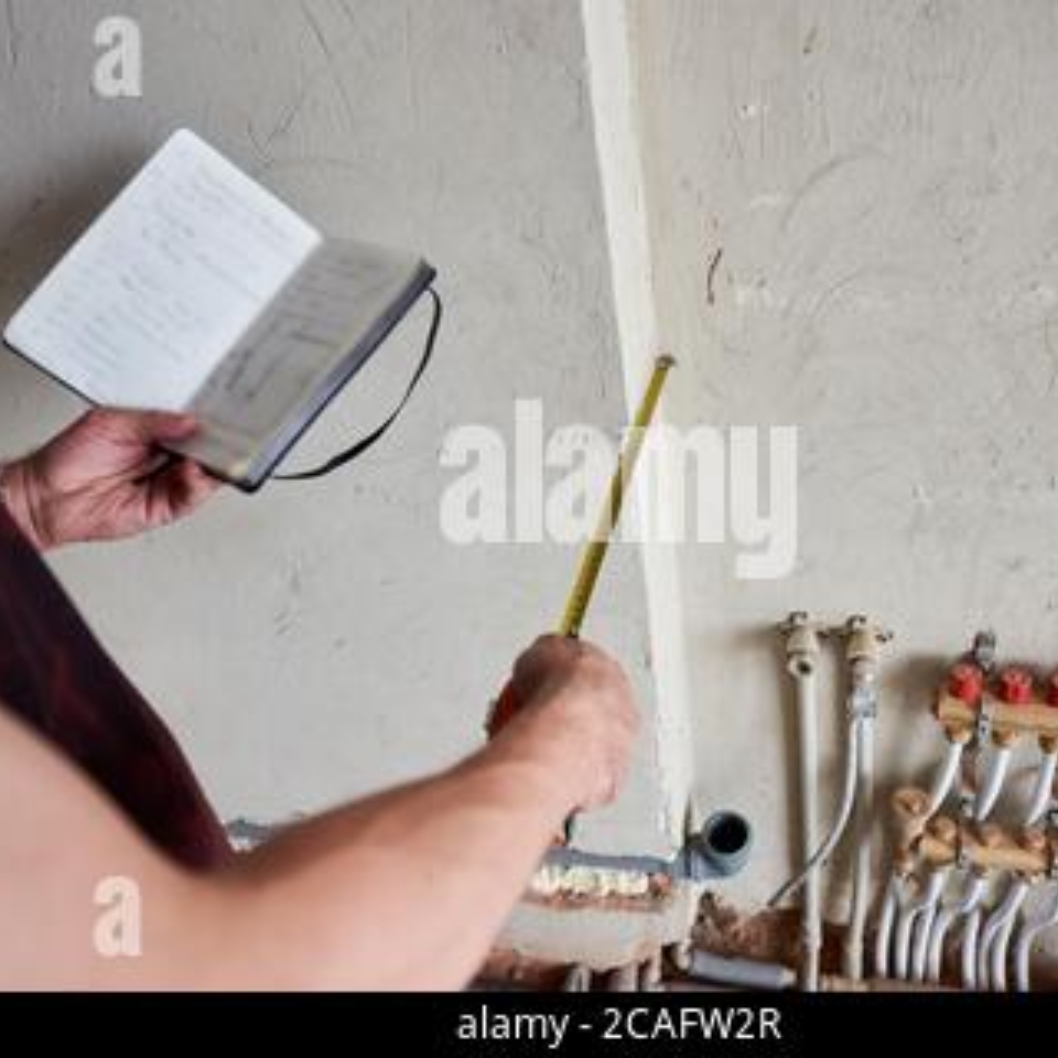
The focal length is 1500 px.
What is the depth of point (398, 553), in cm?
134.2
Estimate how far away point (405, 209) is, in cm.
111.1
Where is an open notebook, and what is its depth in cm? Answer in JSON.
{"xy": [216, 309], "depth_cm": 109.5}
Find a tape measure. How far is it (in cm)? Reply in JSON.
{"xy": [600, 533], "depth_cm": 127.0}
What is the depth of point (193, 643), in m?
1.466
